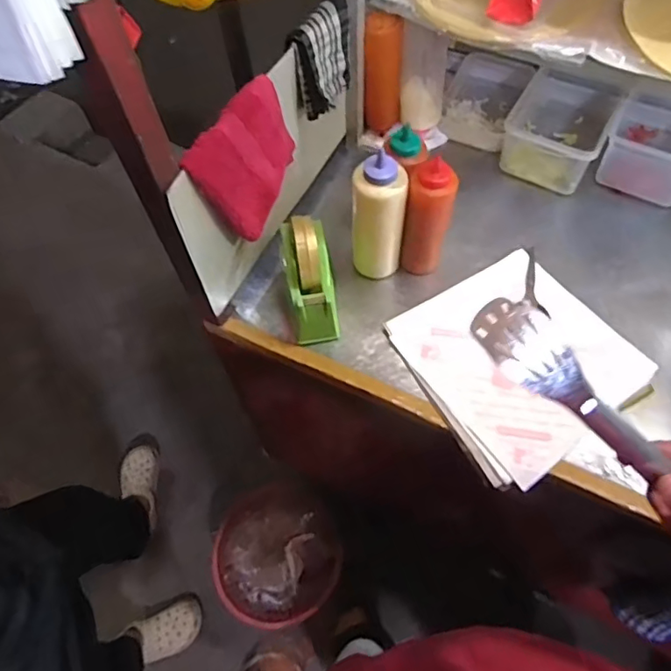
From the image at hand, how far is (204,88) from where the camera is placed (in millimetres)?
1133

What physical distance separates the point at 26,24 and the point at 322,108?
0.449 metres

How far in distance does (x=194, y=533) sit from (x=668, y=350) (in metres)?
1.406

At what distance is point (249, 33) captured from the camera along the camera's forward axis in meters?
1.053

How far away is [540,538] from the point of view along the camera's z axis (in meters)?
1.138

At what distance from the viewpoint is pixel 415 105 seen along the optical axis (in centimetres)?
86.6

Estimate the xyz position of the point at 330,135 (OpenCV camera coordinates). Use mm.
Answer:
(-7, -324, 840)

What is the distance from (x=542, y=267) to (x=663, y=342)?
186mm

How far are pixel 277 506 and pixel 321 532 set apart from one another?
140mm

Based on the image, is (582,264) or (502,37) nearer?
(502,37)

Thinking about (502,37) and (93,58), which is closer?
(93,58)

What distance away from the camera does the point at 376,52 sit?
755mm

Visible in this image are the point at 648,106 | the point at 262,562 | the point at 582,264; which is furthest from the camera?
the point at 262,562

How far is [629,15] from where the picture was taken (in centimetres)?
62.3

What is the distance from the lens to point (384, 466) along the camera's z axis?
134.5cm

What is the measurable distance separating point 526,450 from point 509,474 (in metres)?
0.037

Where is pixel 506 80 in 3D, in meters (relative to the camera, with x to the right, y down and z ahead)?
(0.321, -0.478, 0.950)

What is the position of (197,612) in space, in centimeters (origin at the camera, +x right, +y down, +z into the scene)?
(-35.2, 70.8, 146.0)

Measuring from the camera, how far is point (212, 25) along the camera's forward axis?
105.4cm

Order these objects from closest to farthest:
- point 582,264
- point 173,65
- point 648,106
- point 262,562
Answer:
point 582,264 < point 648,106 < point 173,65 < point 262,562

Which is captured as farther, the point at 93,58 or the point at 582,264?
the point at 582,264

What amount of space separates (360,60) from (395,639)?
139.5 centimetres

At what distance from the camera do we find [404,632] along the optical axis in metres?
1.446
